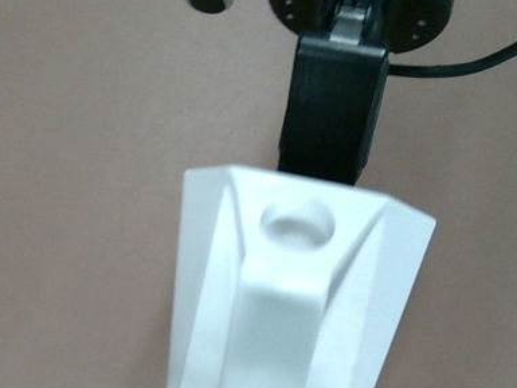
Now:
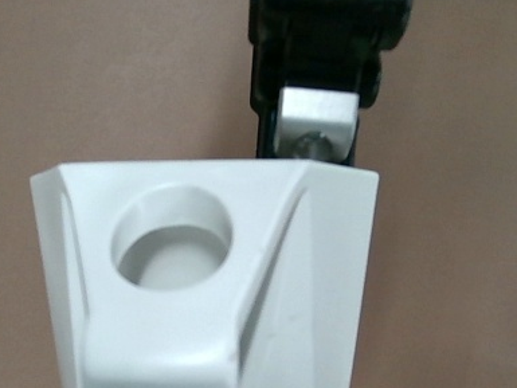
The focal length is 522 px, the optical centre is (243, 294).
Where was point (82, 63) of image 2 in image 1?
[152, 113]
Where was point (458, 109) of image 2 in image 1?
[490, 195]
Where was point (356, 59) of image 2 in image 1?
moved
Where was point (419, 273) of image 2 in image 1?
[433, 343]
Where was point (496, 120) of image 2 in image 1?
out of view
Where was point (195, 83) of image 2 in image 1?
[249, 143]
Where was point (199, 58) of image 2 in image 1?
[256, 121]
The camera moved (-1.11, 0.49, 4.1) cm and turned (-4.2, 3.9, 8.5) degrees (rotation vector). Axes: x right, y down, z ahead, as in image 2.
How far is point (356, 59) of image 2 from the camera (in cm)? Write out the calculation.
In image 1: it moved, so can't triangulate
Depth: about 23.5 cm
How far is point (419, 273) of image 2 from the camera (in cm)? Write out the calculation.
In image 1: (433, 343)
Lens distortion: small
With the camera's turn undone = (433, 343) rotated by (4.2, -3.9, -8.5) degrees = (396, 279)
Parallax in x = 396 - 419 = -23 px
Pixels from centre = 396 - 243 = 153 px
Depth = (focal length * move right - pixels from centre * move ahead) / parallax = (522 * (-1.11) - 153 * 4.1) / (-23) = (-579.42 - 627.3) / (-23) = -1206.72 / (-23) = 52.5 cm
